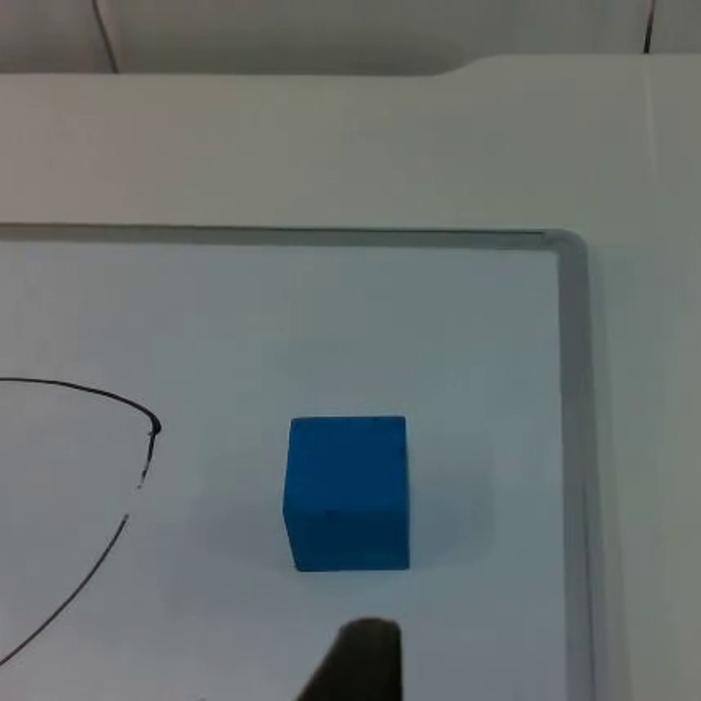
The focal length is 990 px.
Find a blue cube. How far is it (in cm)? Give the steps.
Position in the image: (348, 492)
Opposite edges: (344, 416), (347, 568)
Size in the image = sqrt((347 - 344)^2 + (568 - 416)^2) = 152 px
Real size ≈ 6.5 cm
Depth = focal length * real size / size in the image = 990 * 6.5 / 152 = 42.3 cm
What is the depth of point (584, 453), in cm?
46.7
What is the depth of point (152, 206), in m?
0.60
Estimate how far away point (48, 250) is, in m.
0.58
